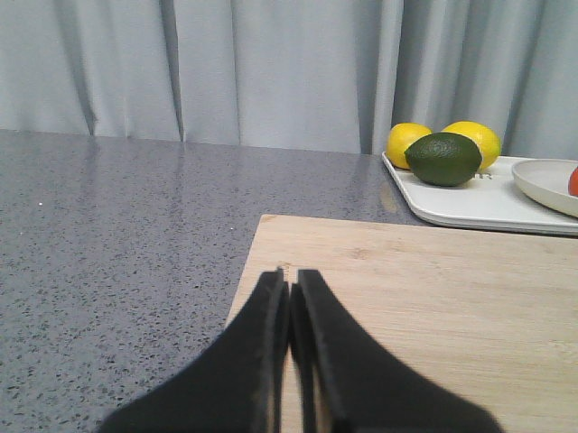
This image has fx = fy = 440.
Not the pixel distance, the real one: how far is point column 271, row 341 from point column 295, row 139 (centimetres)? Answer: 62.7
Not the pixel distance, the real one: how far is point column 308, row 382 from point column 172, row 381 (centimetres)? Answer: 3.1
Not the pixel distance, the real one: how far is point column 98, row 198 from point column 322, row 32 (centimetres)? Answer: 38.7
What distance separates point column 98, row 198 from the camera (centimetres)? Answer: 45.1
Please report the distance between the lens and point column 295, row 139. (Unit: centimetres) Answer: 69.7
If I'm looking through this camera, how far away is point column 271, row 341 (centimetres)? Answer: 8.2
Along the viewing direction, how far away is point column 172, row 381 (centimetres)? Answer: 6.8
